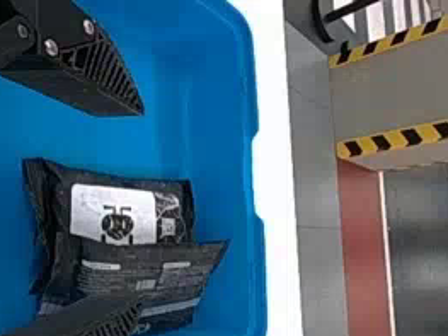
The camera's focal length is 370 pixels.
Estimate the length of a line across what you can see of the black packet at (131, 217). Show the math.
Real span ≈ 12.3 cm
Edge pixels: (38, 225), (192, 213)
Span in pixels = √((192 − 38)² + (225 − 213)²) = 154 px
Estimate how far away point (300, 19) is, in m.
2.320
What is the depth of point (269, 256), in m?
0.483
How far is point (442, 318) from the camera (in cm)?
465.2
